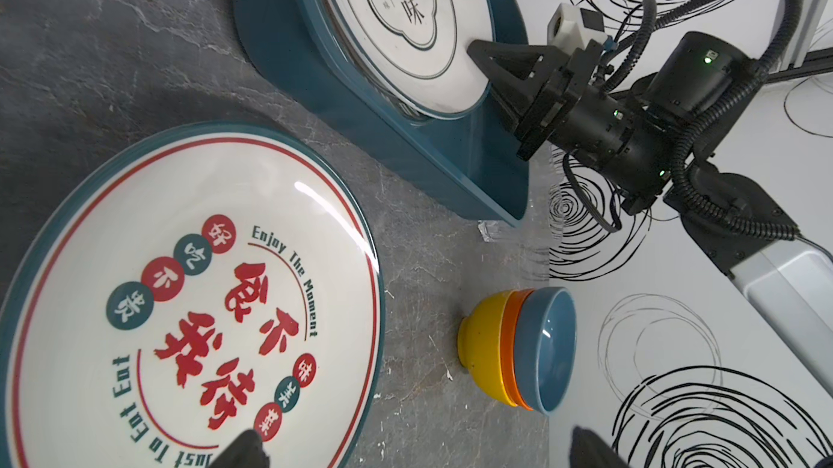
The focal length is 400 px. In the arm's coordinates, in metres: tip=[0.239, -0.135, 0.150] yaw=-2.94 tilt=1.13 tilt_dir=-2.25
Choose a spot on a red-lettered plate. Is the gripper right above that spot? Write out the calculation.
Red-lettered plate: at (183, 337)
Going straight down, the gripper lands at: (127, 378)
Gap right in the image ~ 0.022 m
Gap up in the image ~ 0.013 m
Image right, in the arm's axes = (cos(yaw), sin(yaw)) = (cos(-2.94), sin(-2.94)) = (-0.980, -0.200)
Image up, in the arm's axes = (-sin(yaw), cos(yaw)) = (0.200, -0.980)
Move = gap right * image right + gap up * image up = 0.022 * (-0.980, -0.200) + 0.013 * (0.200, -0.980) = (-0.019, -0.017) m
Goal = tip + move = (0.239, -0.135) + (-0.019, -0.017) = (0.220, -0.152) m
Length of the move = sqrt((-0.019)**2 + (-0.017)**2) = 0.025 m
Lined up (within 0.02 m)? 0.025 >= 0.02, so no
